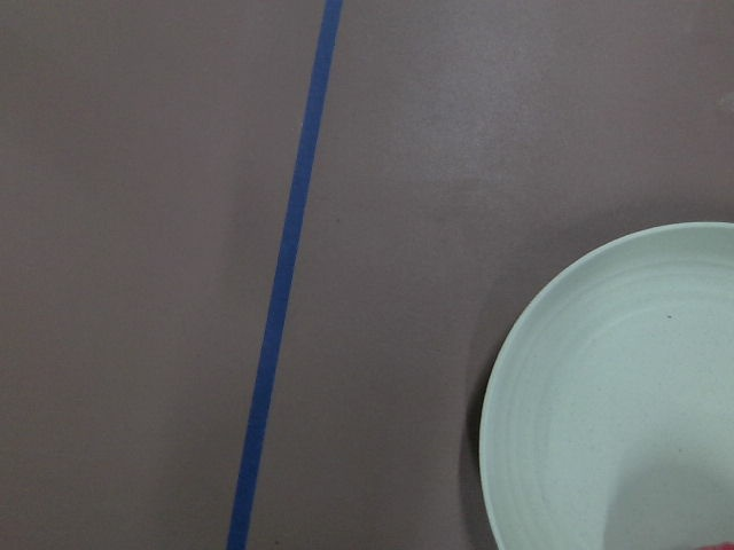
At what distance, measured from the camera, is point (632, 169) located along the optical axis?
296 millimetres

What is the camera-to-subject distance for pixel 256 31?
31.8 centimetres

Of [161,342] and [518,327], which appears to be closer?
[518,327]

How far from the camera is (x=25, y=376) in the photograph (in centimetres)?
29.4

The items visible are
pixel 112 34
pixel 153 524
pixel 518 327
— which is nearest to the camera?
pixel 518 327

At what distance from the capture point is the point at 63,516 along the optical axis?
11.12 inches

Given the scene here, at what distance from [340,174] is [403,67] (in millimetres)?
75

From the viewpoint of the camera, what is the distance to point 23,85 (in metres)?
0.319

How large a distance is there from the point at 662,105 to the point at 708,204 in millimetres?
62

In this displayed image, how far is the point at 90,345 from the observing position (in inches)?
11.61

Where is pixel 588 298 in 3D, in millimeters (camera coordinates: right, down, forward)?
(115, 13, 274)

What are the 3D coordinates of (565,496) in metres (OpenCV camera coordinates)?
(0.100, 0.113, 0.266)

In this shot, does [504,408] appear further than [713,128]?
No

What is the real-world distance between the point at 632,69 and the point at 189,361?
30.1cm

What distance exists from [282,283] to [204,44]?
154 millimetres

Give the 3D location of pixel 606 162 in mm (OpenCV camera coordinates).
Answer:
(134, -62, 297)

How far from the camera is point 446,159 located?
301 mm

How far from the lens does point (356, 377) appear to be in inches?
11.28

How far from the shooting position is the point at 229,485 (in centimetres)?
28.1

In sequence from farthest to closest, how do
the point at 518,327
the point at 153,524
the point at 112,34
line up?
the point at 112,34
the point at 153,524
the point at 518,327

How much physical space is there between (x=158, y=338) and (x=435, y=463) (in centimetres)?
16.5

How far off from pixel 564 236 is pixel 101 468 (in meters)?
0.282
